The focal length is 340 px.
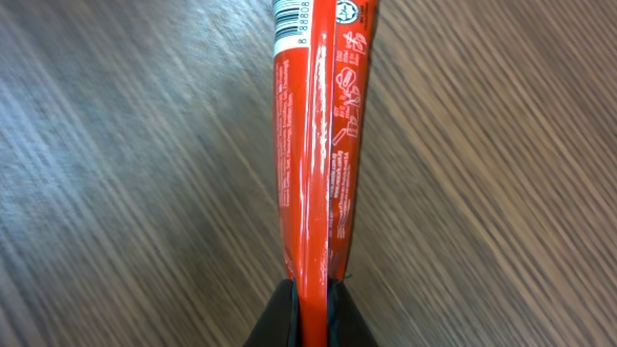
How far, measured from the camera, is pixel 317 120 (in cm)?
9.5

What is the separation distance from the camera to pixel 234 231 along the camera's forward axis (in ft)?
0.332

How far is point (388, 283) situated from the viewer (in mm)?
101

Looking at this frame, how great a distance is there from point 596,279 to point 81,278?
6.08 inches

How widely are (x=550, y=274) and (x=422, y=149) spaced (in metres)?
0.055

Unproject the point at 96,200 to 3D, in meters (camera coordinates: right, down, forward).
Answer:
(-0.063, 0.008, 0.101)

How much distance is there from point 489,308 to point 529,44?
85mm

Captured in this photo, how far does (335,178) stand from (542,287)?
7.2cm

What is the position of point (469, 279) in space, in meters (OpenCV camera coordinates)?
(0.048, 0.032, 0.102)

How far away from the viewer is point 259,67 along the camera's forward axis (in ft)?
0.347

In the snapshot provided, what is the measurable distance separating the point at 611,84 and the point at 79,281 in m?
0.176

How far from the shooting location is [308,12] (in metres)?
0.098

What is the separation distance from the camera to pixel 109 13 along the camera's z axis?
106 millimetres

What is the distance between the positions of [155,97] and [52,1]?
1.77 inches

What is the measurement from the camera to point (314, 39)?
0.097 metres

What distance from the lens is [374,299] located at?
0.330ft

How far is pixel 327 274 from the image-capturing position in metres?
0.089

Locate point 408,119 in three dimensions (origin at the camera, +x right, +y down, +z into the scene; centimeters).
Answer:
(3.1, -1.7, 10.5)
